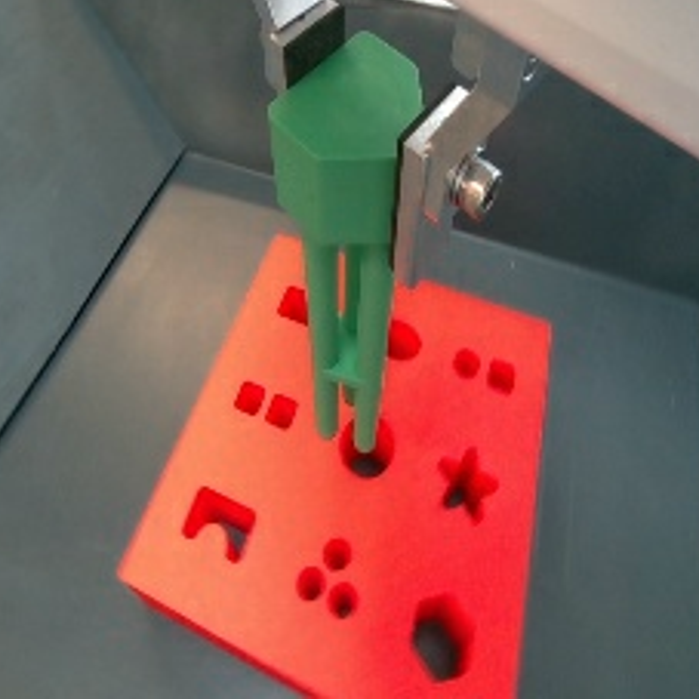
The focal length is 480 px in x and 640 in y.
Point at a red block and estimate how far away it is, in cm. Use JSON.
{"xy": [401, 568], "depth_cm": 28.1}
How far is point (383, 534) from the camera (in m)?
0.291
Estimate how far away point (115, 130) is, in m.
0.491
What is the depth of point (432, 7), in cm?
38.6
